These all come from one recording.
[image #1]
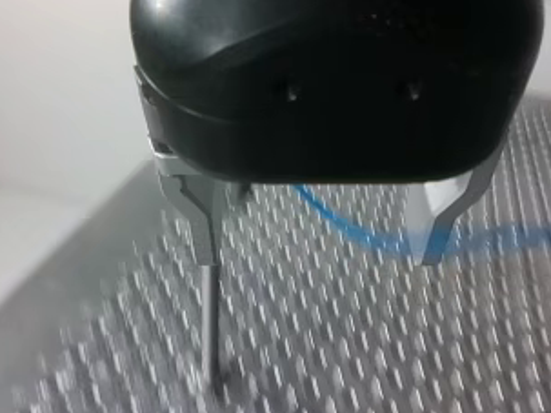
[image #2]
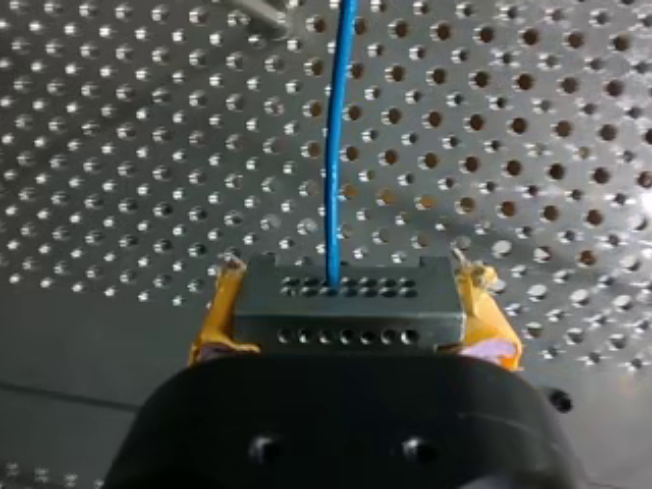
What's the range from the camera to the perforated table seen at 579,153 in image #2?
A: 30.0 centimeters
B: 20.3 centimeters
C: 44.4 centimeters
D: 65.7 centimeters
A: 30.0 centimeters
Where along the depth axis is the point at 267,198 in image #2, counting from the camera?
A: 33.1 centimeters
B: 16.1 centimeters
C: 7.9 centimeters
A: 33.1 centimeters
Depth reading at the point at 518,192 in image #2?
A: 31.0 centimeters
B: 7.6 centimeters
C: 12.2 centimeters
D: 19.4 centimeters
A: 31.0 centimeters
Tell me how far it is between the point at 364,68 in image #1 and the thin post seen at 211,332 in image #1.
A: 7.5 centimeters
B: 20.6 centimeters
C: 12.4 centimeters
B: 20.6 centimeters
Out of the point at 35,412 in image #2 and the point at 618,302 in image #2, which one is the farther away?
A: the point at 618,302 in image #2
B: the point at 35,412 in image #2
B: the point at 35,412 in image #2
